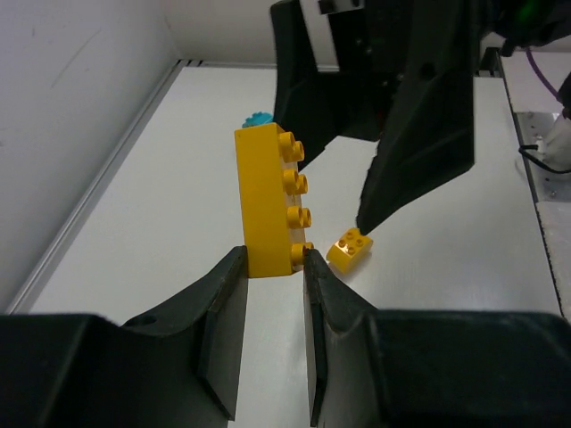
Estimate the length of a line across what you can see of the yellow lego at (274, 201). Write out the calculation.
True size ≈ 6.3 cm
Endpoints: (267, 124), (282, 275)
Apparent size = sqrt((282 - 267)^2 + (275 - 124)^2) = 152 px
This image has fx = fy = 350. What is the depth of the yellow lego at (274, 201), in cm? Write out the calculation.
Depth = focal length * true size / apparent size = 350 * 6.3 / 152 = 14.5 cm
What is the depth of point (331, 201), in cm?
55.2
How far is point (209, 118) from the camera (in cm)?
69.8
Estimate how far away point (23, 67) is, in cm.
51.7
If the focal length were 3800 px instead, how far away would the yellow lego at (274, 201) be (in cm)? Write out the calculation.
Depth = focal length * true size / apparent size = 3800 * 6.3 / 152 = 157.5 cm
